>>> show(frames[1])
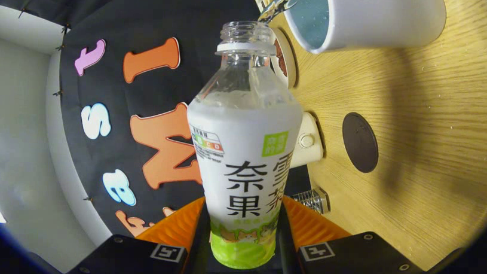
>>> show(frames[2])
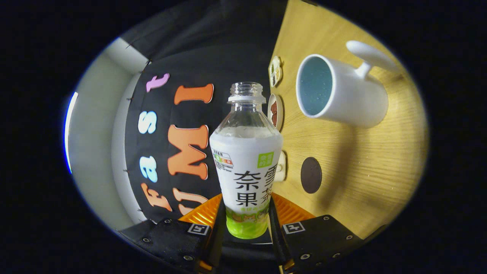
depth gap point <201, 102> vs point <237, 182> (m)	0.627
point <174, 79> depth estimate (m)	0.751
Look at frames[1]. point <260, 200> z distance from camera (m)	0.101
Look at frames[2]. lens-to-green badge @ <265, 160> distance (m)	0.084
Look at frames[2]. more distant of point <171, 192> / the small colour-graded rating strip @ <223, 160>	point <171, 192>
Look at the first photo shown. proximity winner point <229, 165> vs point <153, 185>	point <229, 165>
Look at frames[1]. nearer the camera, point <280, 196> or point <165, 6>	point <280, 196>
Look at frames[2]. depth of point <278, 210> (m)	0.099
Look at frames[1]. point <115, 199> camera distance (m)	0.887
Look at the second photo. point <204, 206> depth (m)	0.107
